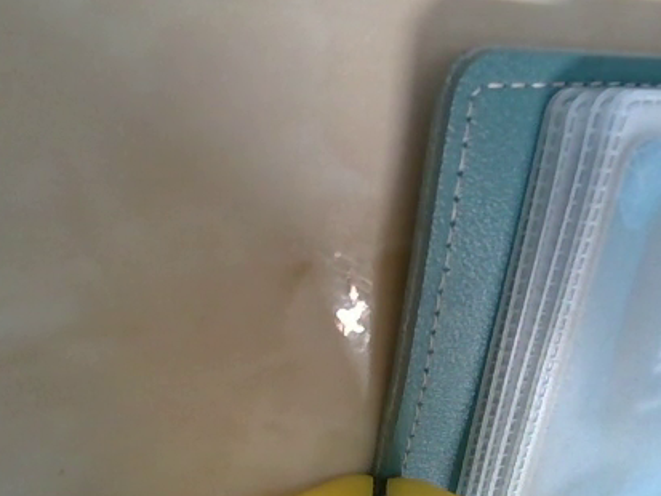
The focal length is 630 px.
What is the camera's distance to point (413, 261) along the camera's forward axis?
7.5 centimetres

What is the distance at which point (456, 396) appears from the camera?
0.266ft

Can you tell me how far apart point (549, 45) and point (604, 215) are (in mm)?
21

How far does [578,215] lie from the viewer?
2.72 inches

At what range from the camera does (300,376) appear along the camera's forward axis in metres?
0.076

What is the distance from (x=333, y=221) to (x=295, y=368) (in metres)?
0.019

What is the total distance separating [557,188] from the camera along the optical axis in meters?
0.068

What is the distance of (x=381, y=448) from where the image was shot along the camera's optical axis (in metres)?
0.086

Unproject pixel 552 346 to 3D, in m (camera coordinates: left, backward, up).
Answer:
(-0.028, -0.076, -0.012)

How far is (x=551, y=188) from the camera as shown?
6.9 centimetres

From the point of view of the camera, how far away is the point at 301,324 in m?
0.073

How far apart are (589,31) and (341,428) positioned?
0.059m

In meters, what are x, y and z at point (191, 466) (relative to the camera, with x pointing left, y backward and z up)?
(0.016, -0.074, -0.026)

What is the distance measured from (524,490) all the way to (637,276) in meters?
0.035

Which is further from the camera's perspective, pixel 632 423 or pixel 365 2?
pixel 632 423

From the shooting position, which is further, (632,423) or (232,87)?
(632,423)

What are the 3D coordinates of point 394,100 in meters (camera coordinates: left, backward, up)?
(-0.007, -0.067, 0.016)

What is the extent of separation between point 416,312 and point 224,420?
0.085ft

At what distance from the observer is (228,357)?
0.232 feet

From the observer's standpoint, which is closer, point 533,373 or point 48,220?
point 48,220

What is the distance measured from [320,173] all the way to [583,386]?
1.82 inches
